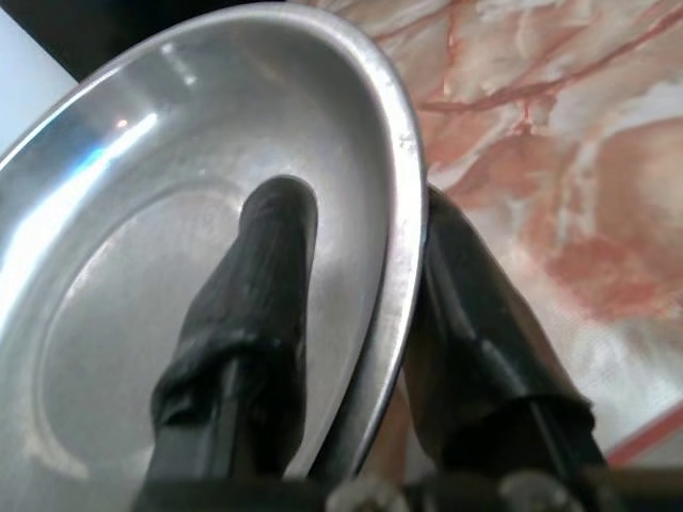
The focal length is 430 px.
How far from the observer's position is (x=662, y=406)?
0.109 meters

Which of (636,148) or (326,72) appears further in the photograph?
(636,148)

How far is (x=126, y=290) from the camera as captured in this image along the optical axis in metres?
0.157

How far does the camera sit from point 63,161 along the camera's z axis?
0.190 meters

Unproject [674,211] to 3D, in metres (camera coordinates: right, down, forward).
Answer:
(0.112, -0.013, 0.145)

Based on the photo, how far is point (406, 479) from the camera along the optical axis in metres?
0.123

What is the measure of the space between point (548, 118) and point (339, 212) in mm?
143

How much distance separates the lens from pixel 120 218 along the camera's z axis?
0.596ft

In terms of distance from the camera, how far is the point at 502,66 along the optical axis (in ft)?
0.845

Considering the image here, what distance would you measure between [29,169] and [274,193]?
161mm

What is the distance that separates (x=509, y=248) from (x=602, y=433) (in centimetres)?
7.4

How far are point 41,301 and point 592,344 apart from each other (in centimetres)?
20.3

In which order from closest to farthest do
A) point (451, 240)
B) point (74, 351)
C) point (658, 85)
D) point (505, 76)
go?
point (451, 240)
point (74, 351)
point (658, 85)
point (505, 76)

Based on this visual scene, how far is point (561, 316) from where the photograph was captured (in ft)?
0.456

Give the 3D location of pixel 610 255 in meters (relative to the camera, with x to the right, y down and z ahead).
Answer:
(0.091, 0.002, 0.145)

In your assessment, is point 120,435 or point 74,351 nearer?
point 120,435

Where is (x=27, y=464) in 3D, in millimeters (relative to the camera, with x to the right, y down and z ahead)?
(-98, 67, 136)

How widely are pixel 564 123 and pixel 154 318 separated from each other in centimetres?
19.3

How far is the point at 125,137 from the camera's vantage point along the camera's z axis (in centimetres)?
18.8

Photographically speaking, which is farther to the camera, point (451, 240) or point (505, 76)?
point (505, 76)

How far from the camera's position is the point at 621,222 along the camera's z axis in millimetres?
152

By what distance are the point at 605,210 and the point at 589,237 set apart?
1.3 cm

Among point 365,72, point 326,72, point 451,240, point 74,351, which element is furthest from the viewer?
point 74,351
